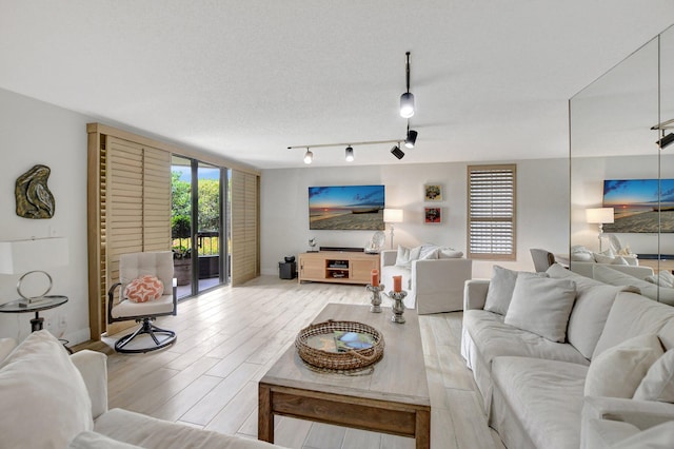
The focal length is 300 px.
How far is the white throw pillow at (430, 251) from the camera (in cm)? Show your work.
Edges: (419, 252), (439, 252)
True size ≈ 30.0 cm
Size in pixels = 439 - 419 = 20 px
Depth = focal length × true size / size in pixels = 300 × 30.0 / 20 = 450.0 cm
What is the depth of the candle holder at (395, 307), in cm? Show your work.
Edges: (395, 291), (395, 323)
True size ≈ 23.1 cm
Size in pixels = 323 - 291 = 32 px
Depth = focal length × true size / size in pixels = 300 × 23.1 / 32 = 216.6 cm
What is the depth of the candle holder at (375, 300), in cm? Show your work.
Edges: (374, 285), (374, 313)
True size ≈ 21.9 cm
Size in pixels = 313 - 285 = 28 px
Depth = focal length × true size / size in pixels = 300 × 21.9 / 28 = 234.6 cm
